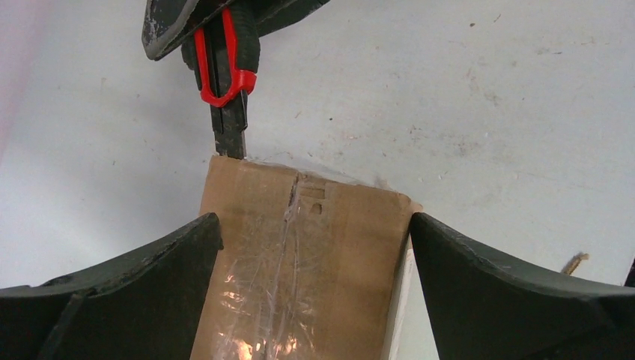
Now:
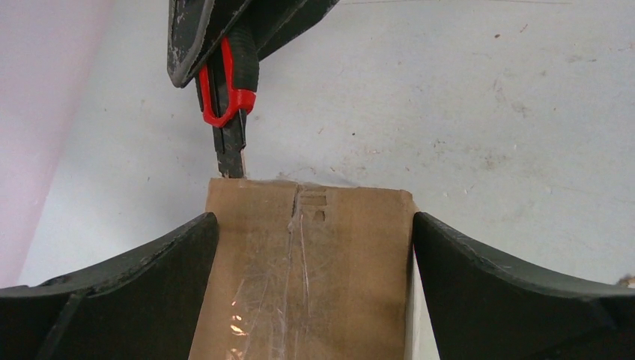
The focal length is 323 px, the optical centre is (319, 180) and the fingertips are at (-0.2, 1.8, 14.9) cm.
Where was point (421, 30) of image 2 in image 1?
[399, 15]
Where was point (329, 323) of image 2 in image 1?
[314, 312]
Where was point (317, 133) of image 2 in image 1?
[294, 117]
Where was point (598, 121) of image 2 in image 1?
[561, 111]
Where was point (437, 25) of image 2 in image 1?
[415, 10]
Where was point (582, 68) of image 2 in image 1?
[549, 60]
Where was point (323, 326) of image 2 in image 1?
[309, 314]
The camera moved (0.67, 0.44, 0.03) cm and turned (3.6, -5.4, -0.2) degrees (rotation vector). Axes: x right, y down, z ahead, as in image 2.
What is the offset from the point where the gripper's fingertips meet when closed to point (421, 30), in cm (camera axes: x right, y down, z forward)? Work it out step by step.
Match in image 1: (399, 15)
Lens distortion: small
Corrected for the turn = (399, 15) rotated by (-3.6, 5.4, 0.2) degrees = (430, 36)
Disparity in x = 430 - 421 = 9 px, too small to triangulate
Depth by eye ~ 25.4 cm
Right of the camera = (x - centre x) * depth / focal length = (421 - 319) * 25.4 / 323 = 8.0 cm
Down from the camera = (y - centre y) * depth / focal length = (30 - 180) * 25.4 / 323 = -11.8 cm
From the fingertips = (right, down, depth) - fingertips = (8.0, -11.8, 25.4) - (-0.2, 1.8, 14.9) = (8.2, -13.6, 10.5) cm
Between the fingers? no
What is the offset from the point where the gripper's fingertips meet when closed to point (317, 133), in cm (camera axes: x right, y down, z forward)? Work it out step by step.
Match in image 1: (294, 117)
Lens distortion: small
Corrected for the turn = (294, 117) rotated by (-3.6, 5.4, 0.2) degrees = (325, 138)
Disparity in x = 325 - 317 = 8 px, too small to triangulate
Depth by eye ~ 28.6 cm
Right of the camera = (x - centre x) * depth / focal length = (317 - 319) * 28.6 / 323 = -0.2 cm
Down from the camera = (y - centre y) * depth / focal length = (133 - 180) * 28.6 / 323 = -4.2 cm
From the fingertips = (right, down, depth) - fingertips = (-0.2, -4.2, 28.6) - (-0.2, 1.8, 14.9) = (0.0, -6.0, 13.7) cm
Between the fingers? no
